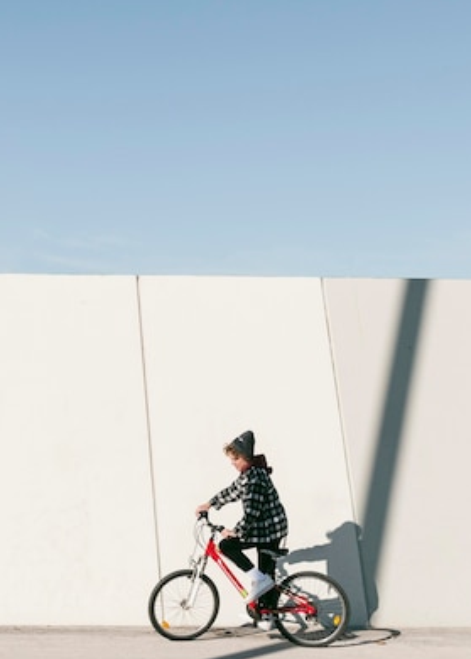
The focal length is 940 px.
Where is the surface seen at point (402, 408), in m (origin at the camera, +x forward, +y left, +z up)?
(8.86, -1.58, -0.74)

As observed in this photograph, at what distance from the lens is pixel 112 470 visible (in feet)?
27.1

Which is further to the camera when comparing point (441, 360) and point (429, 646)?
point (441, 360)

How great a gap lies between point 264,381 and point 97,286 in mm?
1795

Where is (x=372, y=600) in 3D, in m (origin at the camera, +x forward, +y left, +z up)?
(8.23, -1.20, -2.37)

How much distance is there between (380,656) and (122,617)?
2.26m

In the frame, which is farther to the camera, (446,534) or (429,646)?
(446,534)

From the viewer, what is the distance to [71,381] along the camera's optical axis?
8478 mm

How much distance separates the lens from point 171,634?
7.13 metres

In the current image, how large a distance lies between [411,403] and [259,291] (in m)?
1.79

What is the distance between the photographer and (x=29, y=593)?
25.7 feet

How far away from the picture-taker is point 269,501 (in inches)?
283

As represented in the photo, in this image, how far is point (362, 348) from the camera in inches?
357

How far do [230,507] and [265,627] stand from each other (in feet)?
4.75

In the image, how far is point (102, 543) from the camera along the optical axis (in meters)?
8.03

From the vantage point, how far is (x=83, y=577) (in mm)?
7933

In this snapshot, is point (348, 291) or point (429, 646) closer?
point (429, 646)

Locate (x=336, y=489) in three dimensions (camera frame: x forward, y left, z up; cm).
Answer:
(850, -92, -144)

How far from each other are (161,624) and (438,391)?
11.5 ft

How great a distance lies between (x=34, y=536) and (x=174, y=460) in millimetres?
1353

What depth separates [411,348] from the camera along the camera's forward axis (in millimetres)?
9103
